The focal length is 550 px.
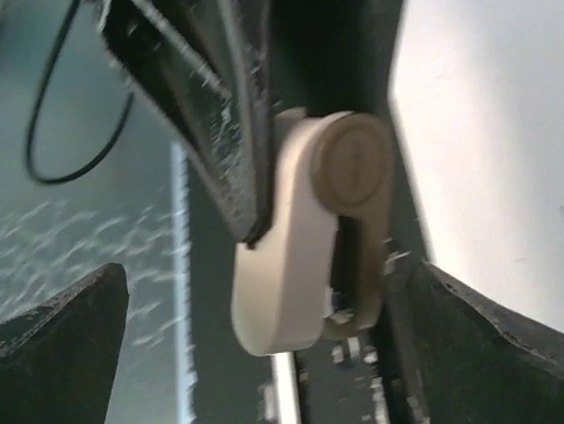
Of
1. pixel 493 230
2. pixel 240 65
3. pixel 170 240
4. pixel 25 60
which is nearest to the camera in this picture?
pixel 240 65

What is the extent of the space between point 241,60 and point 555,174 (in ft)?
0.639

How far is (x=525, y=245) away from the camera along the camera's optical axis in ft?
0.845

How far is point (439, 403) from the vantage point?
12.1 cm

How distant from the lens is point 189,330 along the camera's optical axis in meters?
0.345

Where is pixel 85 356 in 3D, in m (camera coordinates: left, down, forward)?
(0.041, 0.030, 0.113)

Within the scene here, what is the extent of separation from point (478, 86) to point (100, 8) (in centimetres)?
21.5

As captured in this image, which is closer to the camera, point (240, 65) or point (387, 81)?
point (240, 65)

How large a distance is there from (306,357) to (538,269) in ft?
0.412

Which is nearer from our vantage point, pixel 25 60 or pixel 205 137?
pixel 205 137

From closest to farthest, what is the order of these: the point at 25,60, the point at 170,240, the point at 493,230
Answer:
the point at 493,230
the point at 170,240
the point at 25,60

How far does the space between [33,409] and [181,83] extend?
0.312 ft

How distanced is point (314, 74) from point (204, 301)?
214 mm

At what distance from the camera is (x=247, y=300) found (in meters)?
0.144

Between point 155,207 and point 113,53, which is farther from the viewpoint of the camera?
point 155,207

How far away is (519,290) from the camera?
0.826ft

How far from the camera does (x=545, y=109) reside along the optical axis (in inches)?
10.82

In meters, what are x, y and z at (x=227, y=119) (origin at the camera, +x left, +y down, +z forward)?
(0.014, -0.023, 0.138)

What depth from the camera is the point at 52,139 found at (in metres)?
0.522

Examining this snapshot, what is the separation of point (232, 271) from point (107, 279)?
0.705ft

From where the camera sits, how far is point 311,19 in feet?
0.539

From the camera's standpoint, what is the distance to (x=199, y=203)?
0.378 m

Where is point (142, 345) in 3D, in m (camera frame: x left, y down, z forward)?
(0.093, 0.089, 0.362)
